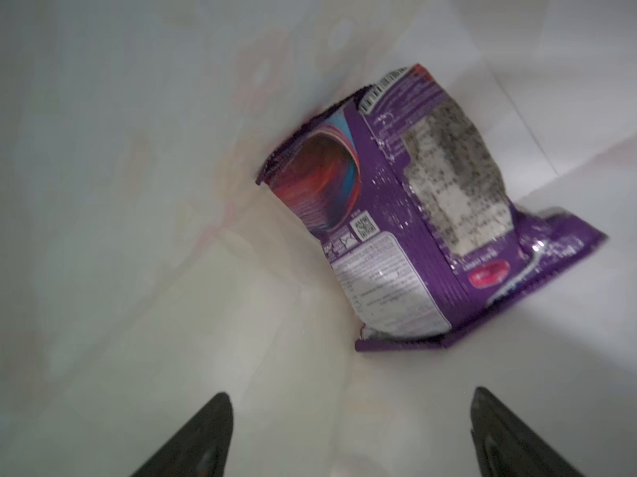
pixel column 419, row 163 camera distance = 16 centimeters
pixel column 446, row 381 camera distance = 15 centimeters
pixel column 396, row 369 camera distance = 17 centimeters
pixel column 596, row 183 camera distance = 15 centimeters
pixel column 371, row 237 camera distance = 17 centimeters
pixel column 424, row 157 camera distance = 16 centimeters
